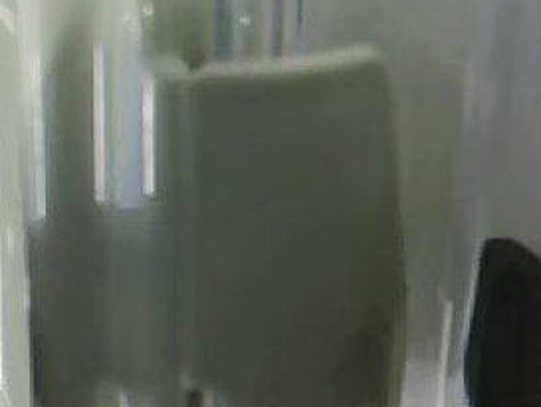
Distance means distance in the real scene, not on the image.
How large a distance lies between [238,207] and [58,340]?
0.024m

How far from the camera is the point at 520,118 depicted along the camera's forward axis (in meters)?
0.128

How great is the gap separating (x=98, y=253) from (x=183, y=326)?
11mm

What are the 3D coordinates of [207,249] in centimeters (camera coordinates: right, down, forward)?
(-0.5, 0.4, 8.4)

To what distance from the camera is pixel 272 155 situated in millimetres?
83

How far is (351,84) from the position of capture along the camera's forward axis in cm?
8.3

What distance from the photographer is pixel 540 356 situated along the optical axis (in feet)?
0.325

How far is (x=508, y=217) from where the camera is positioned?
133mm

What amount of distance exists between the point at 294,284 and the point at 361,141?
0.046 ft

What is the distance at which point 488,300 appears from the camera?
11.1 centimetres

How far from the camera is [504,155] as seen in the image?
13.2 cm

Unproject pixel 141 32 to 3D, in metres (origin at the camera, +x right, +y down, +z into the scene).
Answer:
(-0.011, -0.014, 0.078)

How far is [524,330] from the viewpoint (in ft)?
0.336

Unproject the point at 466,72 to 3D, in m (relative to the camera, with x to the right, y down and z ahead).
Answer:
(0.026, -0.018, 0.132)

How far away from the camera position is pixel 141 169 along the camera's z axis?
8.2 centimetres
